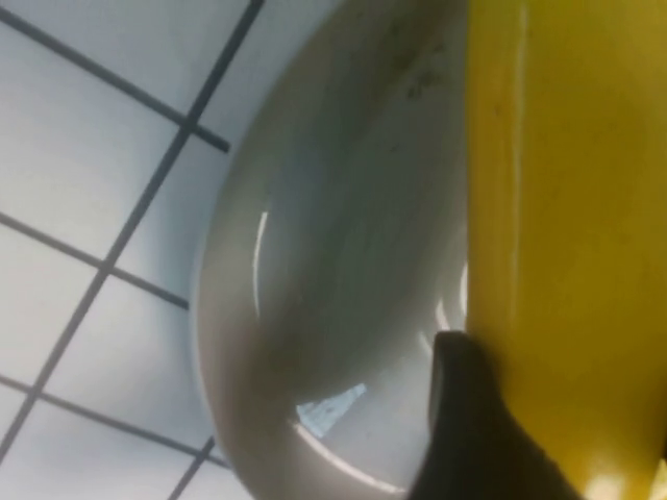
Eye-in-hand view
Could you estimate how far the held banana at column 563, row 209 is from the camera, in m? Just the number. 0.099
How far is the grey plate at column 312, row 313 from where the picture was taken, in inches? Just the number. 6.5
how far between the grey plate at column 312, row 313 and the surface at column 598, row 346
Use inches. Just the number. 3.0
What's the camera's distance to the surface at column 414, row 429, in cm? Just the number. 18.6
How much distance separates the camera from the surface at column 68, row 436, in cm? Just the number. 17.0
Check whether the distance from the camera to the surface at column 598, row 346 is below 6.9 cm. No.
